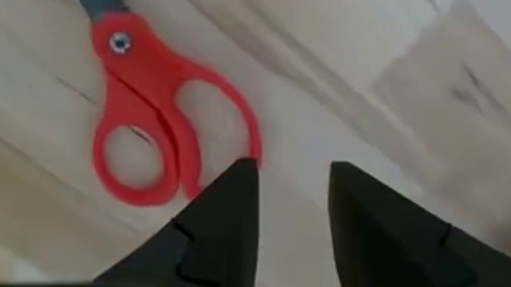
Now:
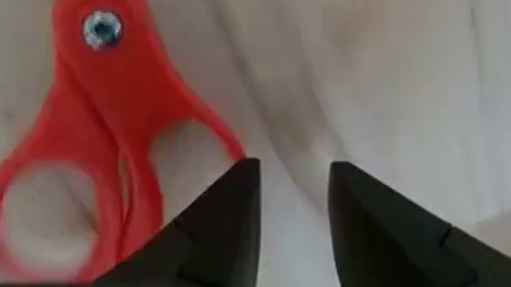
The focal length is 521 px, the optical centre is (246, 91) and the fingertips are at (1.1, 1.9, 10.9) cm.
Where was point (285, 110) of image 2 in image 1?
[239, 22]
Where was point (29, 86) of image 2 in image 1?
[83, 70]
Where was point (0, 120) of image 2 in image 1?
[73, 94]
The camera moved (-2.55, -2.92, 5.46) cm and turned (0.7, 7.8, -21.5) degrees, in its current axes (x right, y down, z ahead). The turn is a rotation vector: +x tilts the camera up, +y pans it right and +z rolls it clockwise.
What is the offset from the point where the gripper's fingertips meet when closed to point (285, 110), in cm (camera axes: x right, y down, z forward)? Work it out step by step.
Same point in image 1: (239, 22)
Lens distortion: small
With the camera's turn undone = (239, 22) rotated by (-0.7, -7.8, 21.5) degrees = (194, 17)
Parallax in y = 17 - 110 = -93 px
Pixels from centre = 17 - 91 = -74 px
Depth = (focal length · move down - pixels from centre · move ahead) / parallax = (521 · (-2.92) - (-74) · 5.46) / (-93) = (-1521.32 - (-404.04)) / (-93) = -1117.28 / (-93) = 12.0 cm
Right of the camera = (x - centre x) · depth / focal length = (285 - 246) · 12.0 / 521 = 0.9 cm
Down from the camera = (y - centre y) · depth / focal length = (110 - 91) · 12.0 / 521 = 0.4 cm
Offset = (right, down, depth) - fingertips = (0.9, 0.4, 12.0) - (1.1, 1.9, 10.9) = (-0.2, -1.5, 1.1) cm
Between the fingers? no
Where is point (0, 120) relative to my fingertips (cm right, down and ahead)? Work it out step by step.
Same point in image 1: (73, 94)
Lens distortion: small
With the camera's turn undone = (73, 94) rotated by (-0.7, -7.8, 21.5) degrees = (2, 20)
Parallax in y = 20 - 120 = -100 px
Pixels from centre = 20 - 91 = -71 px
Depth = (focal length · move down - pixels from centre · move ahead) / parallax = (521 · (-2.92) - (-71) · 5.46) / (-100) = (-1521.32 - (-387.66)) / (-100) = -1133.66 / (-100) = 11.3 cm
Right of the camera = (x - centre x) · depth / focal length = (0 - 246) · 11.3 / 521 = -5.3 cm
Down from the camera = (y - centre y) · depth / focal length = (120 - 91) · 11.3 / 521 = 0.6 cm
Offset = (right, down, depth) - fingertips = (-5.3, 0.6, 11.3) - (1.1, 1.9, 10.9) = (-6.4, -1.3, 0.4) cm
Between the fingers? no
